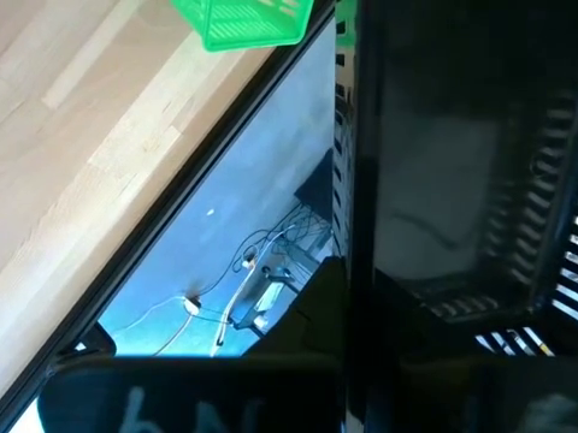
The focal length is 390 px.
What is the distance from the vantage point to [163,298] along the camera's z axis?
2.31 m

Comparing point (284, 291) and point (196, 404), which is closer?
point (196, 404)

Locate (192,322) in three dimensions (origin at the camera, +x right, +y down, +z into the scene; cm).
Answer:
(-70.9, 78.2, 283.5)

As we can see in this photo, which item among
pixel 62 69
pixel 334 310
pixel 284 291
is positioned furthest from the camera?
pixel 284 291

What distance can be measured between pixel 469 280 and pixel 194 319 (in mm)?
2848

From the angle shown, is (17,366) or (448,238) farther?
(17,366)

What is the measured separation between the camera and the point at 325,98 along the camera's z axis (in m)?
2.35

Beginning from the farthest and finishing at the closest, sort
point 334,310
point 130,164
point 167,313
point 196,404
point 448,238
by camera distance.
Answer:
point 167,313 > point 130,164 > point 448,238 > point 334,310 > point 196,404

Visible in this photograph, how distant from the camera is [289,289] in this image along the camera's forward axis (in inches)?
141.86

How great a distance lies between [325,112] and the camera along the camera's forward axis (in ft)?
8.12

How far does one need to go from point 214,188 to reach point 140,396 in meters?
2.02

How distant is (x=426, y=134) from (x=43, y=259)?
0.31 metres

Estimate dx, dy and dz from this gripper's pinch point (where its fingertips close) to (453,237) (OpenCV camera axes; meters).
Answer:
(0.065, -0.008, 0.070)

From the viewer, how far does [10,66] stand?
218mm

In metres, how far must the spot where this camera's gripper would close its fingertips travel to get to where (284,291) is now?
3.56

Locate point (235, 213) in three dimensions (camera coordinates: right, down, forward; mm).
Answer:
(-325, -19, 2362)

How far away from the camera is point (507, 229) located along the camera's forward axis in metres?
0.19

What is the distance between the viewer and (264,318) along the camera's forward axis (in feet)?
11.76

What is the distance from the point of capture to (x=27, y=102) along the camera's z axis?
236mm

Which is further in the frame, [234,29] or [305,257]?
[305,257]

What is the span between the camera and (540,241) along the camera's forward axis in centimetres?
20.4

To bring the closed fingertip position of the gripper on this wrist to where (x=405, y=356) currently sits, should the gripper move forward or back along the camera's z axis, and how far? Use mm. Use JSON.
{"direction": "back", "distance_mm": 52}

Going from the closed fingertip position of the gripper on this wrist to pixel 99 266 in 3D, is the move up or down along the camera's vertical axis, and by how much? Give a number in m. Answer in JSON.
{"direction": "down", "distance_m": 0.031}

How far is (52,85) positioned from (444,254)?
252 mm

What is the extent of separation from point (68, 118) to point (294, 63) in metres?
0.25

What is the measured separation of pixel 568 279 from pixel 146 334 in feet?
8.38

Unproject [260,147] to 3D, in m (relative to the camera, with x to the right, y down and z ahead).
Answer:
(-0.155, -0.382, 2.130)
